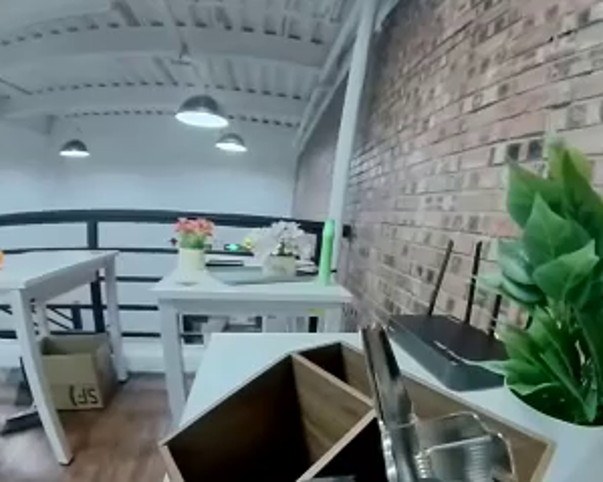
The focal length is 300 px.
Compute the depth of the wooden container seen at (x=236, y=432) in camera coordinates. Reply in plain English. Approximately 202 mm.
Find the depth of the spot at pixel (x=200, y=132). Reply in plain English. 4783 mm.
In three-dimensional space, how far apart are the wooden container seen at (x=236, y=432) and the spot at pixel (x=430, y=408)? Reply in plain English. roughly 145 mm
The spot at pixel (x=561, y=430) is how far from the camera? Reply in plain English. About 139 mm.
distance camera the spot at pixel (x=430, y=408)
Reply in plain English. Somewhere near 168 mm.
